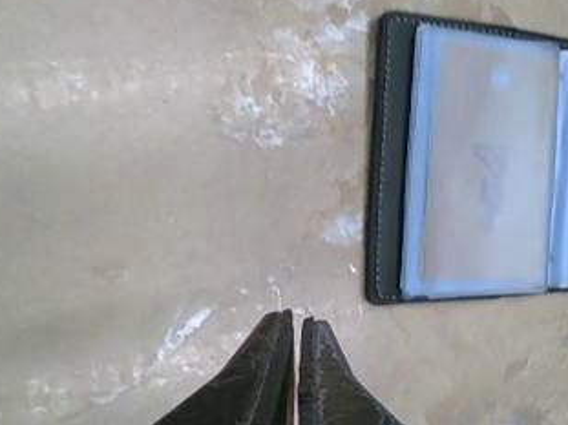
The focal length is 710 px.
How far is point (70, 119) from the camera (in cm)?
20.8
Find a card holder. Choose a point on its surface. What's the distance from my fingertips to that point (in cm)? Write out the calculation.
Where the fingertips would meet: at (295, 331), depth ≈ 14.8 cm
Card holder: at (525, 170), depth ≈ 27.4 cm
Ahead = object depth - fingertip depth = 27.4 - 14.8 = 12.6 cm
Right of the fingertips ≈ 8.1 cm
Down from the fingertips ≈ -4.1 cm
Distance = √(ahead² + right² + down²) = √(12.6² + 8.1² + (-4.1)²) = 15.5 cm
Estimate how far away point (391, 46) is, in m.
0.247
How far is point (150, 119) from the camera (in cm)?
21.9
